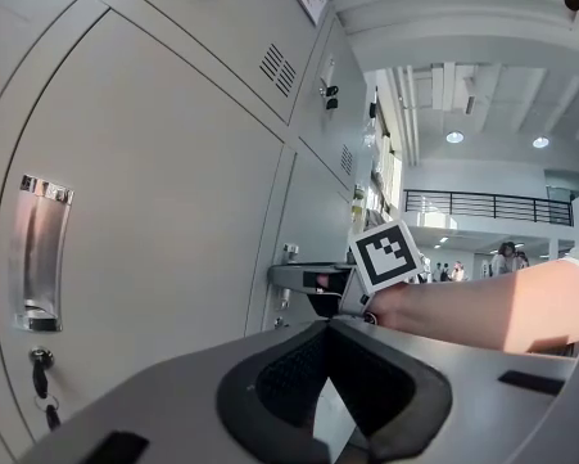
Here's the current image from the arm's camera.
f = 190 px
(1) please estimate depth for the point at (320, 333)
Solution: Estimated at 9.4 centimeters.
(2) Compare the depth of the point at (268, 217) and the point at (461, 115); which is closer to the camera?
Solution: It's the point at (268, 217).
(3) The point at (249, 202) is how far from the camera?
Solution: Approximately 24.8 centimeters.
